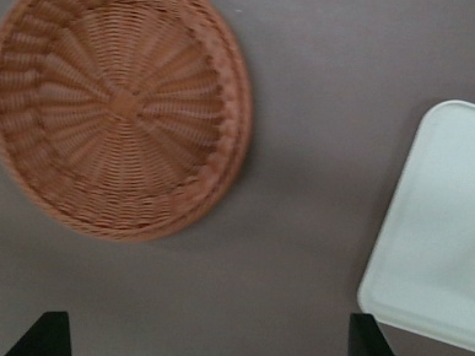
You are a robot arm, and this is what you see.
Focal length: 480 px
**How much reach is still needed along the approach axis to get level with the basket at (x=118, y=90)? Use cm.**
about 39 cm

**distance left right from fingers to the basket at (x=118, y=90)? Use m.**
left by 0.13 m

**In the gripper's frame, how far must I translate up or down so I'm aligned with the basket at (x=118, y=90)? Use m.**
up by 0.08 m

